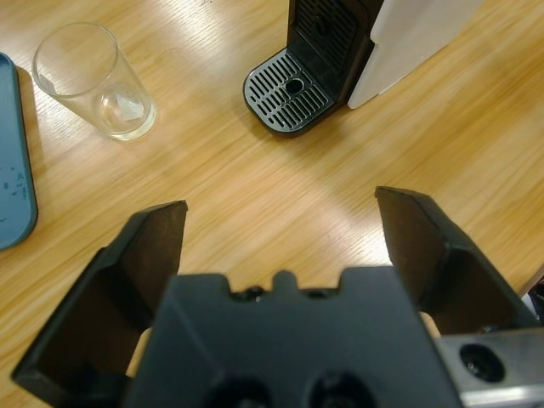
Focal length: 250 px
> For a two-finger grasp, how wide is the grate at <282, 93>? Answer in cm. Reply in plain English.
Somewhere near 7.0 centimeters.
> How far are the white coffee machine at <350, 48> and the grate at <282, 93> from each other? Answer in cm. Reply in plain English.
Approximately 8.4 centimeters.
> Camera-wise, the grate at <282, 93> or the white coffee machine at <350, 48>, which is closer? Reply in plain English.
Pretty sure it's the white coffee machine.
